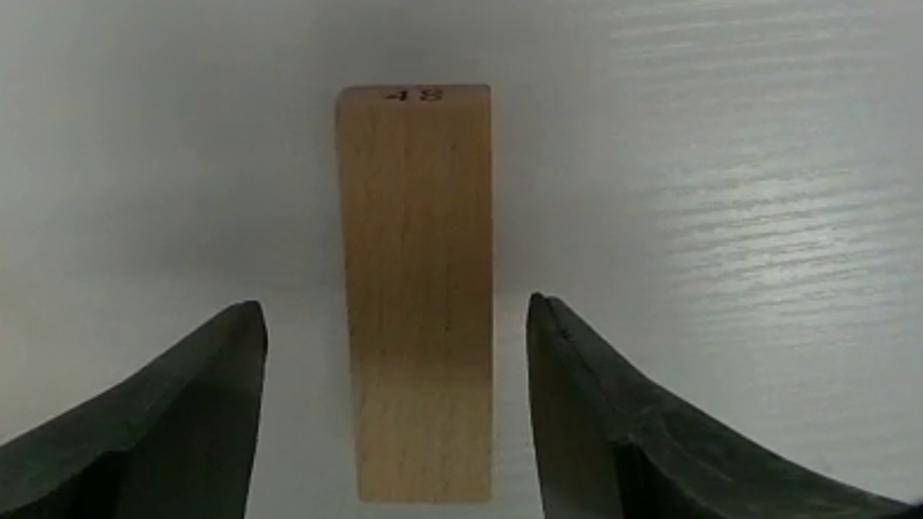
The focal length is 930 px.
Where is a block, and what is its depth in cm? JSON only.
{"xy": [414, 142], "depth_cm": 14.6}
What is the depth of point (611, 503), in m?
0.081
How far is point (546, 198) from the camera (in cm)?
16.2
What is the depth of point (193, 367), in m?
0.111
